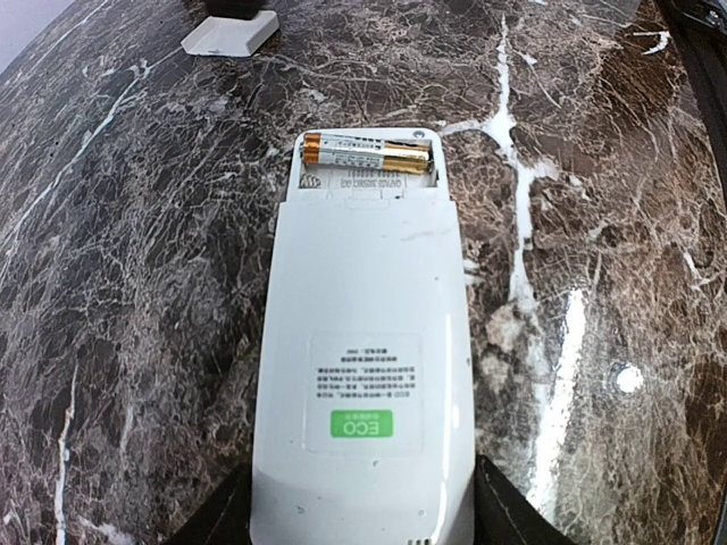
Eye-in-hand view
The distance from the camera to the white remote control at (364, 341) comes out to 9.7cm.
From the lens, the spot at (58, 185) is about 17.5cm away.
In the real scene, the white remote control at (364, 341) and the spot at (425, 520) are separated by 4.7cm, point to point.
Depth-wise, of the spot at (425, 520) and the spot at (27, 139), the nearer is the spot at (425, 520).
